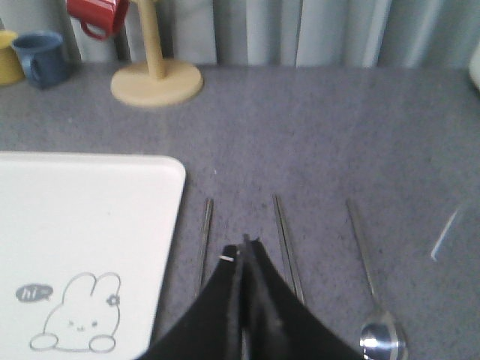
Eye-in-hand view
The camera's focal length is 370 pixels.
Prompt: Which way and how far, horizontally and vertically, to line the fingers up with the spoon at (373, 300)?
a: left 12 cm / down 15 cm
b: left 12 cm / up 15 cm
c: right 12 cm / down 15 cm
d: right 12 cm / up 15 cm
Response: c

Prompt: Distance from the end of the fingers to the slim silver handle at (206, 236), please.
a: 27 cm
b: 40 cm
c: 61 cm
Response: a

Prompt: What's the along-axis gap between the gripper tips and the spoon at (373, 300)?
a: 17 cm
b: 9 cm
c: 4 cm
d: 34 cm
Response: a

